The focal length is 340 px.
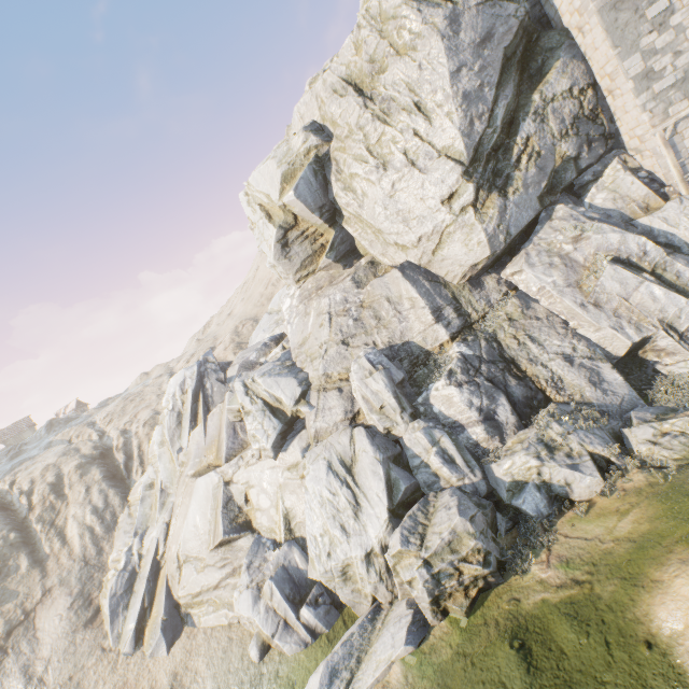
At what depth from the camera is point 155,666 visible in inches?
621

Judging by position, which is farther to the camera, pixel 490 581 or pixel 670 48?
pixel 670 48

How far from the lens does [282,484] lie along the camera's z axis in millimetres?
17688

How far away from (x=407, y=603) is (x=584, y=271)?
15204mm

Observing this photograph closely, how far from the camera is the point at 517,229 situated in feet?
53.1

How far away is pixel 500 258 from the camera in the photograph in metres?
17.6

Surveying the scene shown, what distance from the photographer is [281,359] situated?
885 inches

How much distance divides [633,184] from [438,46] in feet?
35.2

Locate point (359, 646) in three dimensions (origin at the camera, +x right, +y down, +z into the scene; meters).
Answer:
(0.49, 10.21, 11.65)

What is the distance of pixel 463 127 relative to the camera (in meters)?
15.4

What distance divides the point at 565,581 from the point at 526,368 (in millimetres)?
8239

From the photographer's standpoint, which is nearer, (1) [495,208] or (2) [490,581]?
(2) [490,581]

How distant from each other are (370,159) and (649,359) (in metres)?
15.8

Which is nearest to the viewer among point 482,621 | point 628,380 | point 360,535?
point 482,621

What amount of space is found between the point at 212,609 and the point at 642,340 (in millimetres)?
22721

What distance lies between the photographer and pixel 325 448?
16875 mm

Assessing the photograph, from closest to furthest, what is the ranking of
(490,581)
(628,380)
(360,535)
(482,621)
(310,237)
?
(482,621), (490,581), (360,535), (628,380), (310,237)

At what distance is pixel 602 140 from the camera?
53.7ft

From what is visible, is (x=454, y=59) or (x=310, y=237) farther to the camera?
(x=310, y=237)

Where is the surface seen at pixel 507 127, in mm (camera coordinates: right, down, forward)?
(7627, -10144, 16109)

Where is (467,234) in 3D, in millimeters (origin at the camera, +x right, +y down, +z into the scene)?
(5932, -5310, 16578)

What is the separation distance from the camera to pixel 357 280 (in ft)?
68.3

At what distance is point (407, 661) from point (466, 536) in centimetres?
399
